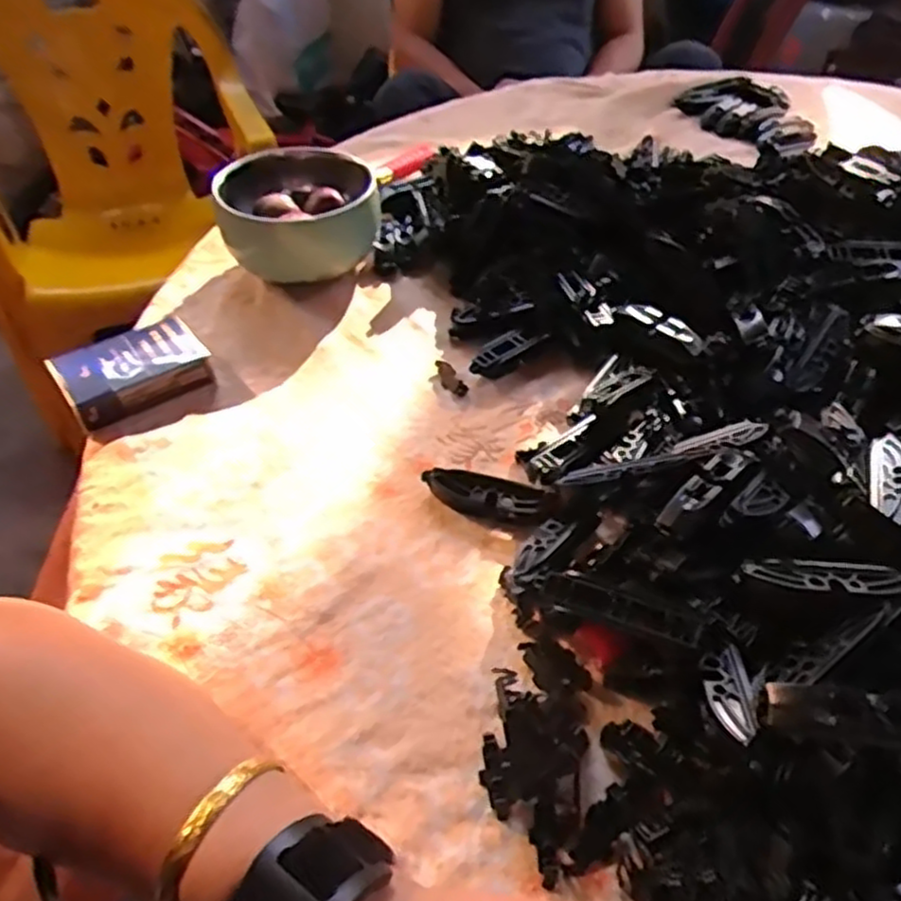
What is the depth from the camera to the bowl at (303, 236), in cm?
56.1
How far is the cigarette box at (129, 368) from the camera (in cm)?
47.8
